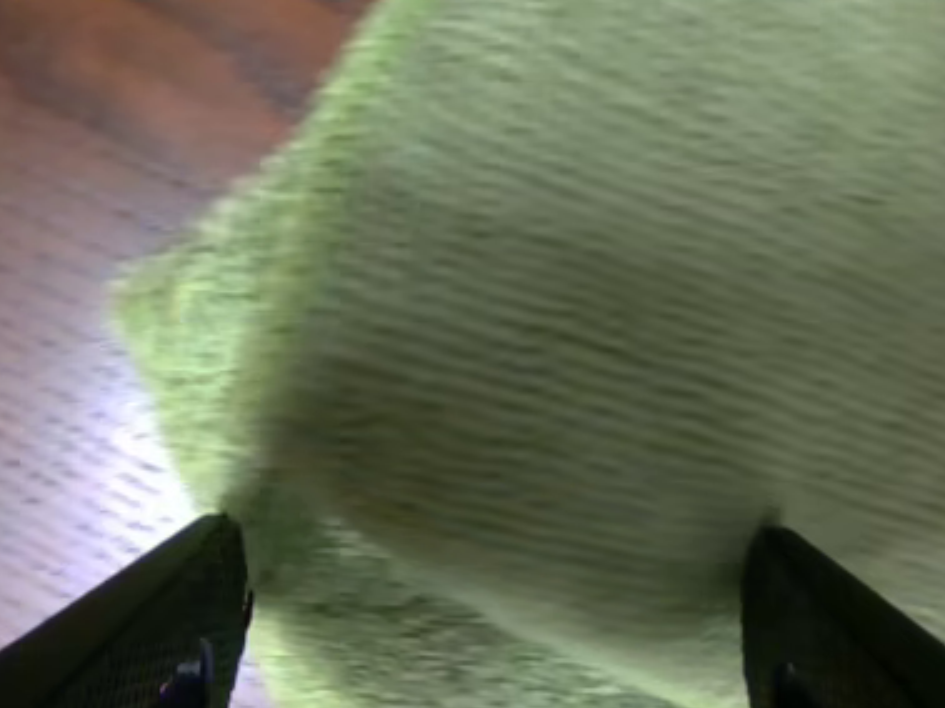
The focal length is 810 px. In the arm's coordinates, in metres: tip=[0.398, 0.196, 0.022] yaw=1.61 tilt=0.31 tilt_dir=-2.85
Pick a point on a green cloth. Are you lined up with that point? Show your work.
Green cloth: at (768, 216)
Going straight down, the gripper lands at: (507, 497)
Gap right in the image ≈ 0.037 m
Gap up in the image ≈ 0.043 m
Image right, in the arm's axes = (cos(yaw), sin(yaw)) = (cos(1.61), sin(1.61)) = (-0.039, 0.999)
Image up, in the arm's axes = (-sin(yaw), cos(yaw)) = (-0.999, -0.039)
Move = gap right × image right + gap up × image up = 0.037 × (-0.039, 0.999) + 0.043 × (-0.999, -0.039) = (-0.044, 0.035) m
Target = tip + move = (0.398, 0.196) + (-0.044, 0.035) = (0.354, 0.231) m
Length of the move = √((-0.044)² + 0.035²) = 0.056 m
Lined up (within 0.02 m)? 0.056 ≥ 0.02, so no
